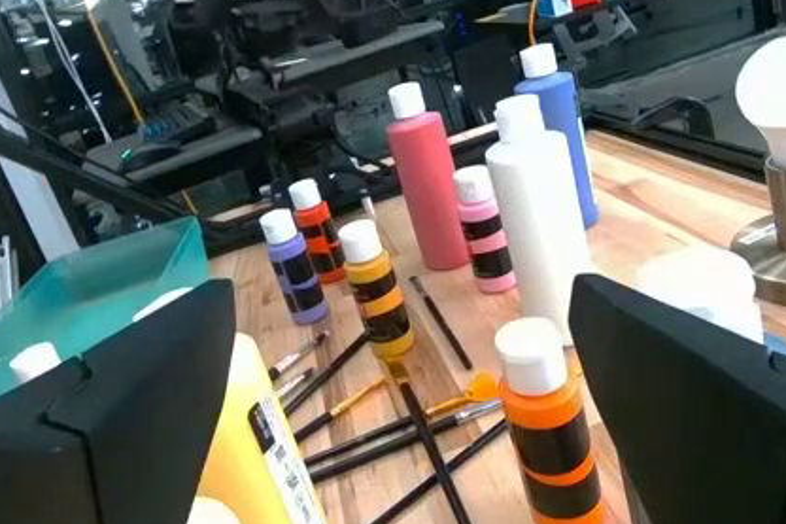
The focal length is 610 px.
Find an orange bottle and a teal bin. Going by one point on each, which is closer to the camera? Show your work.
Orange bottle: at (539, 384), depth: about 24.8 cm
Teal bin: at (76, 303), depth: about 72.5 cm
Comparison: 24.8 < 72.5
Closer: orange bottle
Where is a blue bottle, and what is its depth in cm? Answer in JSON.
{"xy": [560, 89], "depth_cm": 50.6}
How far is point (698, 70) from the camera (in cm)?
350.3
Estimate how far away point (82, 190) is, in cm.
72.9
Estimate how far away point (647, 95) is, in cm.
341.0
